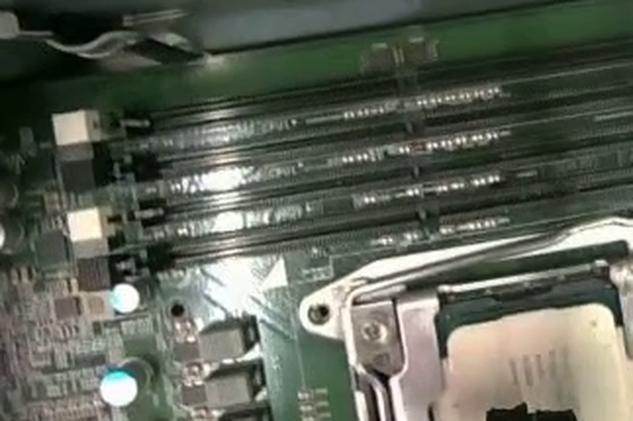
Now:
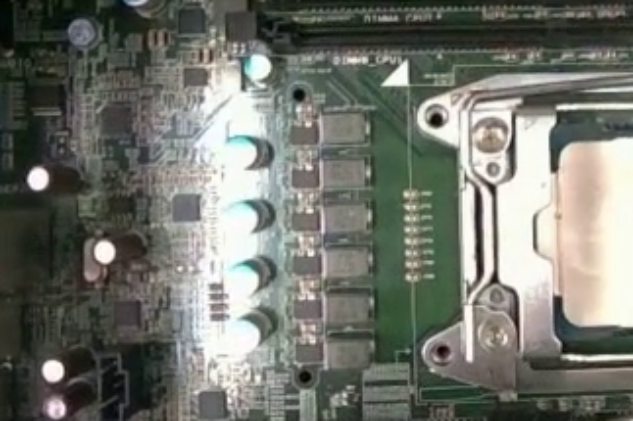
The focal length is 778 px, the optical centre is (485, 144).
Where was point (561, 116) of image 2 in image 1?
[445, 297]
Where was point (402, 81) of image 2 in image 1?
[280, 281]
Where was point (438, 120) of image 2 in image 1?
[321, 316]
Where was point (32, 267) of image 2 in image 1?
out of view
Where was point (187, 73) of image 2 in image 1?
[58, 304]
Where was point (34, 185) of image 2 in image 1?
out of view
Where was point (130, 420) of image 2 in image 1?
out of view
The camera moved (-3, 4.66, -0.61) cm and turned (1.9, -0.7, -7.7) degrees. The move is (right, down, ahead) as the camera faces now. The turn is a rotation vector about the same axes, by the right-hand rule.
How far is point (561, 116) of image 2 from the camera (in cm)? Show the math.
In image 1: (445, 297)
Lens distortion: small
With the camera's turn undone = (445, 297) rotated by (-1.9, 0.7, 7.7) degrees = (432, 318)
Disparity in y = 318 - 116 = 202 px
Pixels from centre = 318 - 144 = 174 px
Depth = (focal length · move down - pixels from centre · move ahead) / disparity = (778 · 4.66 - 174 · (-0.61)) / 202 = (3625.48 - (-106.14)) / 202 = 3731.62 / 202 = 18.5 cm
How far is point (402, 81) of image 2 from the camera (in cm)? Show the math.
In image 1: (280, 281)
Lens distortion: small
With the camera's turn undone = (280, 281) rotated by (-1.9, 0.7, 7.7) degrees = (271, 279)
Disparity in y = 279 - 81 = 198 px
Pixels from centre = 279 - 144 = 135 px
Depth = (focal length · move down - pixels from centre · move ahead) / disparity = (778 · 4.66 - 135 · (-0.61)) / 198 = (3625.48 - (-82.35)) / 198 = 3707.83 / 198 = 18.7 cm
